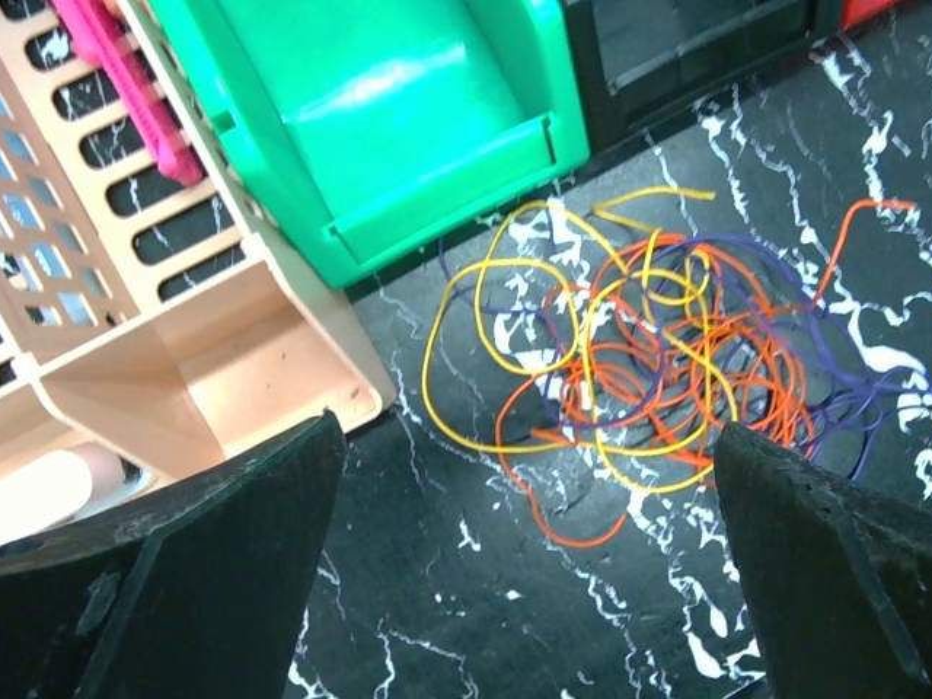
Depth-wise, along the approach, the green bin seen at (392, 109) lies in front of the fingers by 183 millimeters.
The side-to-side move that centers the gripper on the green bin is 61 millimeters left.
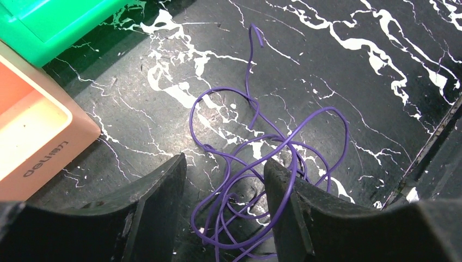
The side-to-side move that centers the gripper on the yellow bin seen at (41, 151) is 106 millimeters left.
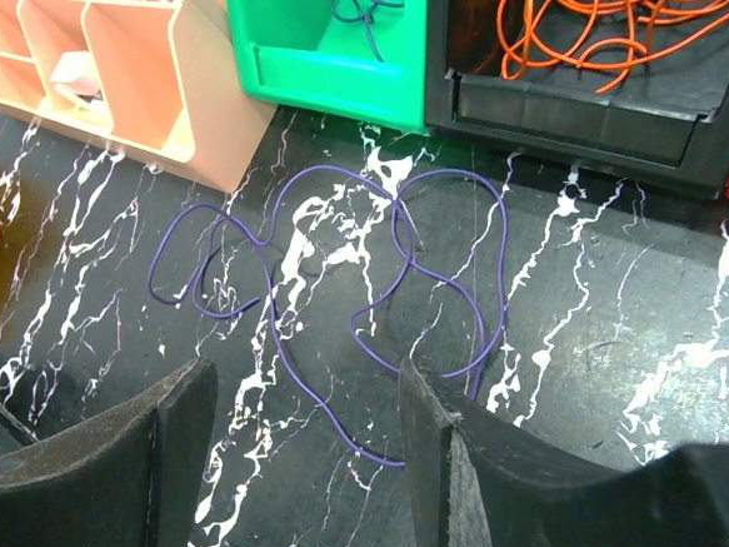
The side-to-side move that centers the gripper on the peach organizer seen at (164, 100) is 103 millimeters left.
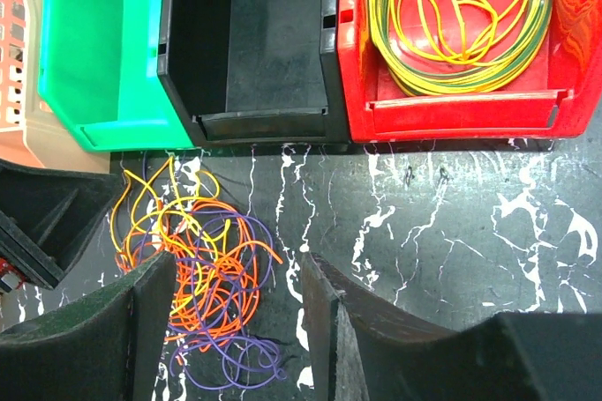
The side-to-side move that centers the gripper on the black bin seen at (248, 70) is 5 millimeters right.
